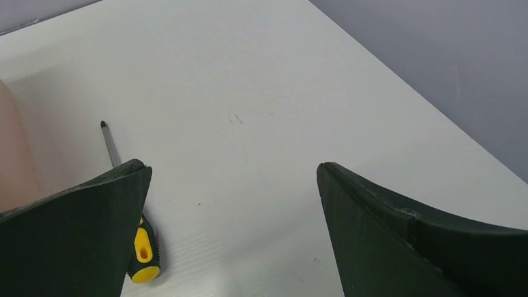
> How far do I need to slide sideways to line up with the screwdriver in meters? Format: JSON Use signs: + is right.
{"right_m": -0.068}
